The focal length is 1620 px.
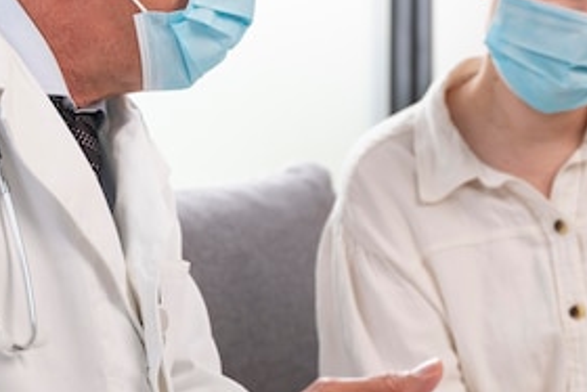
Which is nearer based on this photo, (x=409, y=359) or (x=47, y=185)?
(x=47, y=185)

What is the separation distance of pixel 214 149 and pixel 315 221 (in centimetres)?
124

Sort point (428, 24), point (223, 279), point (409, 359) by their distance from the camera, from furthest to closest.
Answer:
point (428, 24), point (223, 279), point (409, 359)

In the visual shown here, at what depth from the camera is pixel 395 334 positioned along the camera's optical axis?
1881 mm

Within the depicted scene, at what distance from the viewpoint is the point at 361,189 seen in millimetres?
1971

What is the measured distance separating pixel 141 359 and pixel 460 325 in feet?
1.89

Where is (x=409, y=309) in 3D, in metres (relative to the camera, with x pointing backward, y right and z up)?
(-1.91, 0.14, -0.13)

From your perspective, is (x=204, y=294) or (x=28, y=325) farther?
(x=204, y=294)

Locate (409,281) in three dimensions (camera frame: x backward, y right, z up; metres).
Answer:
(-1.92, 0.14, -0.10)

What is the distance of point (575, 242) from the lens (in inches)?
76.1

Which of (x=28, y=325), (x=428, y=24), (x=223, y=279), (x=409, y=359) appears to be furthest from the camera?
(x=428, y=24)

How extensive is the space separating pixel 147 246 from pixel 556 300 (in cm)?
61

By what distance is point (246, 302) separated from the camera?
2238 mm

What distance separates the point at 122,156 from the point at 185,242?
0.58 metres

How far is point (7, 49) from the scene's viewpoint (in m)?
1.42

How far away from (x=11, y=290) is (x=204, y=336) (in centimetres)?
44

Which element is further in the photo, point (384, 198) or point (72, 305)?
point (384, 198)

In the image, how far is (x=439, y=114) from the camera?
78.0 inches

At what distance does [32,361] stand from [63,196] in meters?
0.15

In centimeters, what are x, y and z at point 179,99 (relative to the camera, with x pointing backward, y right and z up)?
(-355, -25, 21)

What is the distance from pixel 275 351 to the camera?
2.27 m

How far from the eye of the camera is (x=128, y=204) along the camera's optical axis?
5.13ft

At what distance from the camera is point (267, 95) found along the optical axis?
12.4 ft
